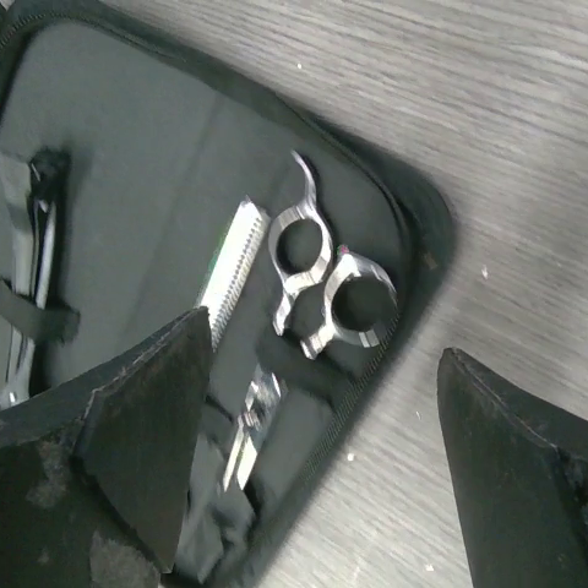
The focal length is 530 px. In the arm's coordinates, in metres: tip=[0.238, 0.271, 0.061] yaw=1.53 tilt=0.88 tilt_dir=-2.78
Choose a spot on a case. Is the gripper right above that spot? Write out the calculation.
Case: at (178, 137)
Going straight down, the gripper lands at: (372, 332)
Offset right in the image ≈ -0.085 m
Offset up in the image ≈ 0.074 m
Image right, in the arm's axes = (cos(yaw), sin(yaw)) = (cos(1.53), sin(1.53)) = (0.041, 0.999)
Image up, in the arm's axes = (-sin(yaw), cos(yaw)) = (-0.999, 0.041)
Move = offset right × image right + offset up × image up = -0.085 × (0.041, 0.999) + 0.074 × (-0.999, 0.041) = (-0.077, -0.082) m
Goal = tip + move = (0.238, 0.271) + (-0.077, -0.082) = (0.161, 0.189) m
Distance to move = √((-0.077)² + (-0.082)²) = 0.112 m
Lined up (within 0.02 m)? 0.112 ≥ 0.02, so no
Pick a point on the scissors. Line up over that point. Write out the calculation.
Scissors: at (355, 268)
Going straight down, the gripper lands at: (372, 332)
Offset right in the image ≈ -0.007 m
Offset up in the image ≈ 0.022 m
Image right, in the arm's axes = (cos(yaw), sin(yaw)) = (cos(1.53), sin(1.53)) = (0.041, 0.999)
Image up, in the arm's axes = (-sin(yaw), cos(yaw)) = (-0.999, 0.041)
Move = offset right × image right + offset up × image up = -0.007 × (0.041, 0.999) + 0.022 × (-0.999, 0.041) = (-0.022, -0.006) m
Goal = tip + move = (0.238, 0.271) + (-0.022, -0.006) = (0.216, 0.265) m
Distance to move = √((-0.022)² + (-0.006)²) = 0.023 m
Lined up before moving (within 0.02 m)? 0.023 ≥ 0.02, so no
